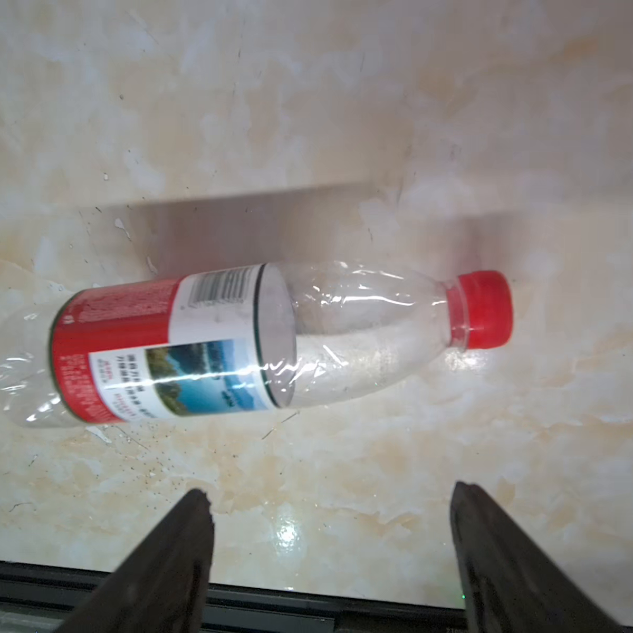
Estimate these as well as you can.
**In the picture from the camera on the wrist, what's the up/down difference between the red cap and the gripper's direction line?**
Up by 3.0 centimetres.

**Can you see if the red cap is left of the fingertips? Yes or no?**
No.

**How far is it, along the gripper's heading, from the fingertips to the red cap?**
7.1 centimetres.

